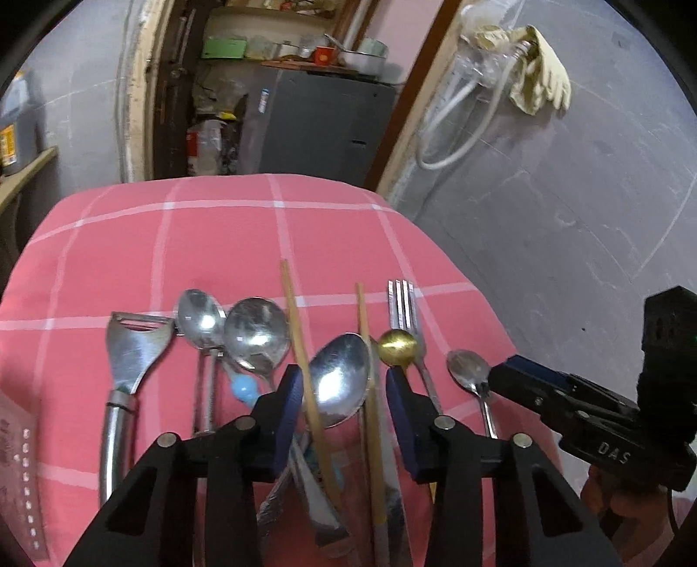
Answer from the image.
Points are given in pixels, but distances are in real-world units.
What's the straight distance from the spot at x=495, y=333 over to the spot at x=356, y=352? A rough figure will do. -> 0.15 metres
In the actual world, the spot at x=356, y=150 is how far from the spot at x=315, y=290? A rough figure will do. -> 1.01 metres
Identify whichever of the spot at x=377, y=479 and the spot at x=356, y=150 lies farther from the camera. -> The spot at x=356, y=150
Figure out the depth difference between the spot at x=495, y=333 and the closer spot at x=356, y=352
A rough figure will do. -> 0.07 metres
